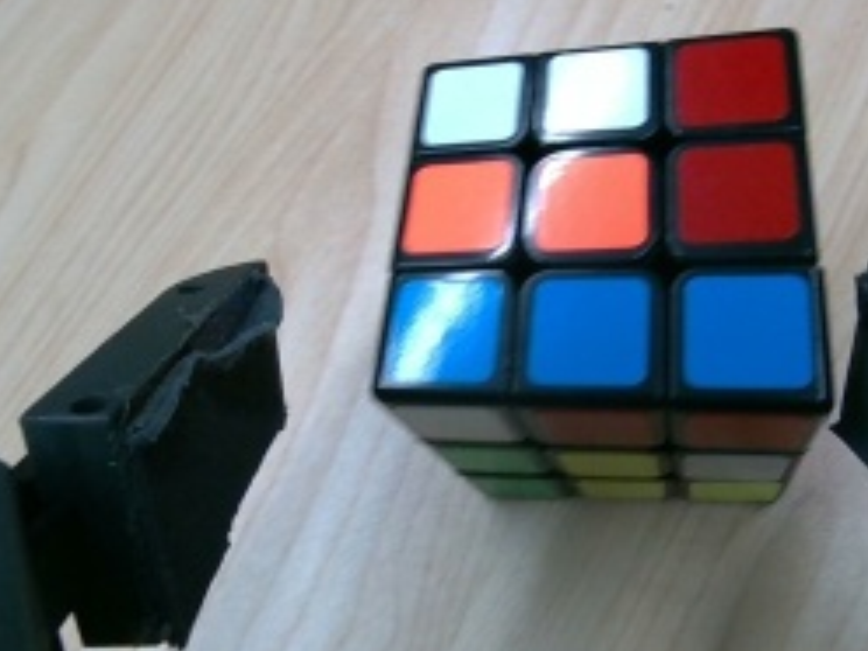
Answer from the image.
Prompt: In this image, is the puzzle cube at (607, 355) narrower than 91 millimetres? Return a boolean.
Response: True

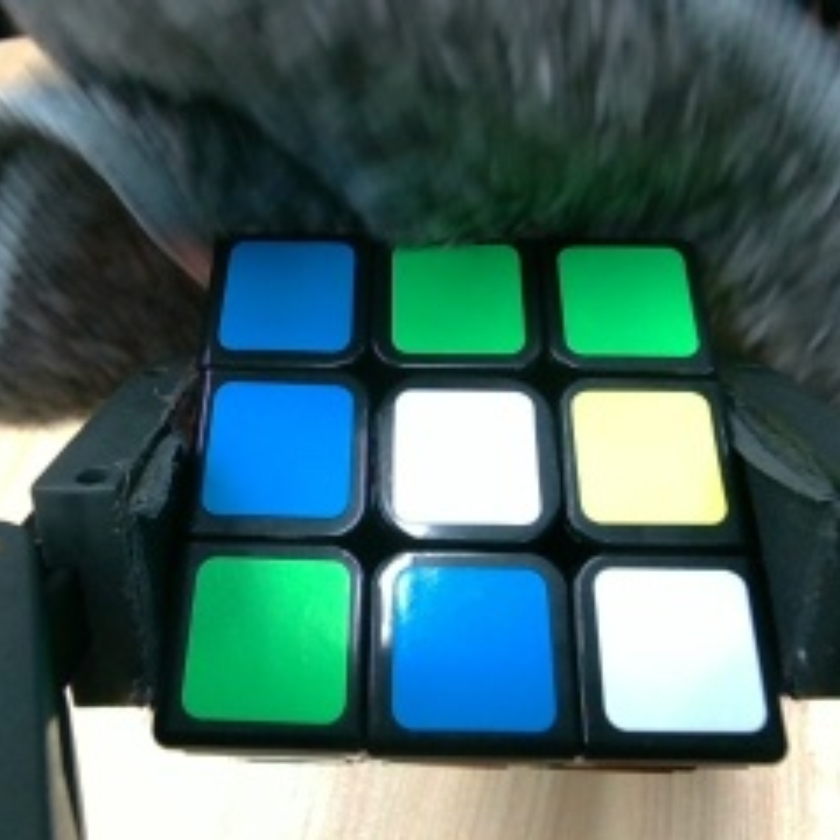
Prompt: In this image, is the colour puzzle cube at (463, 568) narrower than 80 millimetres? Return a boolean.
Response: True

